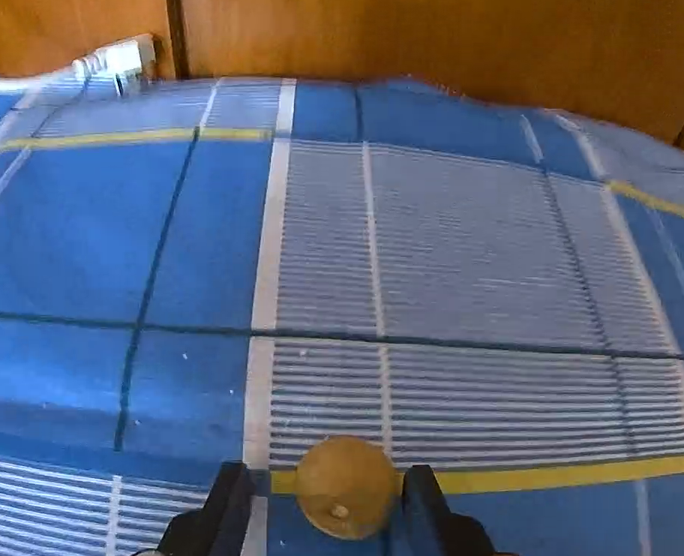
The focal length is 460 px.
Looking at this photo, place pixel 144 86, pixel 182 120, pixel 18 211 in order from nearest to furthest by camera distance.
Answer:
pixel 18 211 < pixel 182 120 < pixel 144 86

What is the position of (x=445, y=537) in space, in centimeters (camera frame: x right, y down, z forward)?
(2.1, 5.0, 7.8)

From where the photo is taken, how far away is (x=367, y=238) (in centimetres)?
17.7

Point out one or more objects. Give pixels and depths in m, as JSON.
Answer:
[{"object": "small round brownish fruit", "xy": [344, 497], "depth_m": 0.099}, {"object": "blue checked bedsheet", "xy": [65, 251], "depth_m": 0.155}]

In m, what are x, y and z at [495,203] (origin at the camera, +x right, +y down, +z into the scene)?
(0.069, -0.035, 0.200)

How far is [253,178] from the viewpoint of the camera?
0.627 feet

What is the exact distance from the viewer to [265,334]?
0.14 m

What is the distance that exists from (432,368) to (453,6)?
8.71 inches

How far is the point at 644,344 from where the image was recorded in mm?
165

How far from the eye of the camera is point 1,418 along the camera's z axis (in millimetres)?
111

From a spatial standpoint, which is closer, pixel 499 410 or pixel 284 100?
pixel 499 410

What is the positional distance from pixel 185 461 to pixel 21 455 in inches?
2.11

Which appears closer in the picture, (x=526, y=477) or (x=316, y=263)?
(x=526, y=477)

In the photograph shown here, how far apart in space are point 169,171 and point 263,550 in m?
0.16

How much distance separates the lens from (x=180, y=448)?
4.66 inches

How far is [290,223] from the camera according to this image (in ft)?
0.58

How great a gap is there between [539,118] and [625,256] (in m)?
0.11

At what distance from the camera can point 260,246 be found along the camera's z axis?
16.8 centimetres
